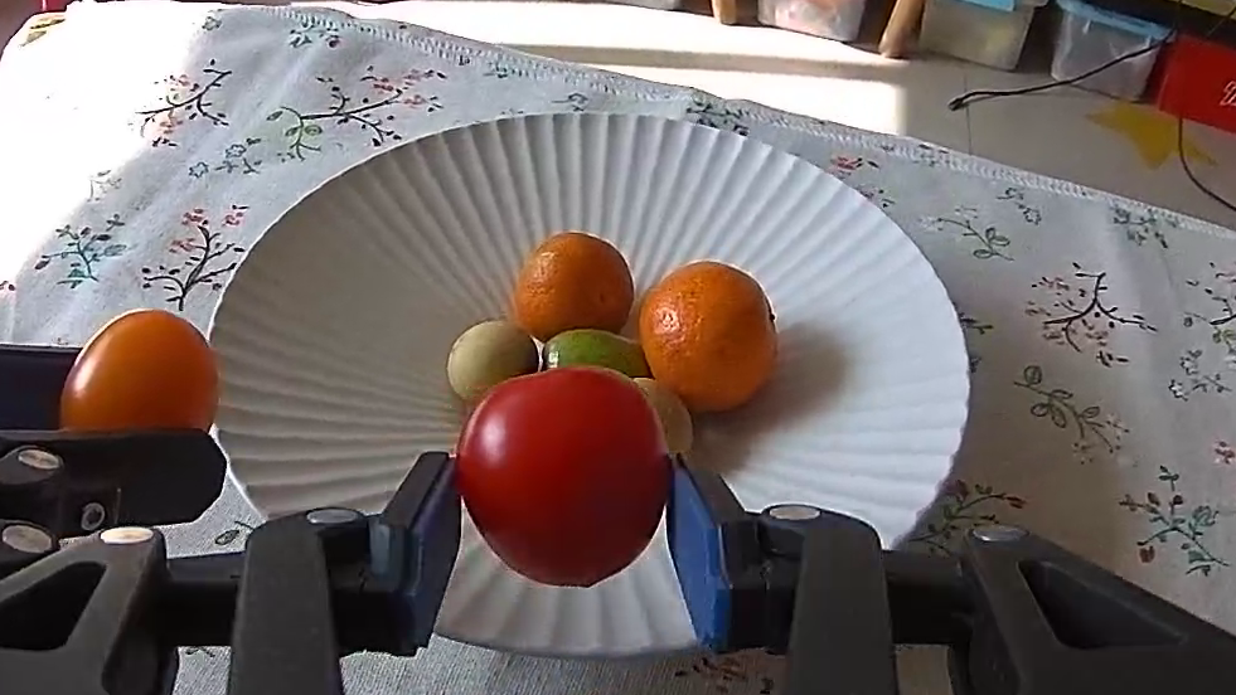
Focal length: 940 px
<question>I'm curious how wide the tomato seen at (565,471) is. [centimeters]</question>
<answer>Roughly 3.1 centimeters.</answer>
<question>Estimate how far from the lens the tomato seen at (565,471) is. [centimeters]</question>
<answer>Roughly 13.1 centimeters.</answer>
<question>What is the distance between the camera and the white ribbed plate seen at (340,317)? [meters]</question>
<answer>Roughly 0.282 meters.</answer>
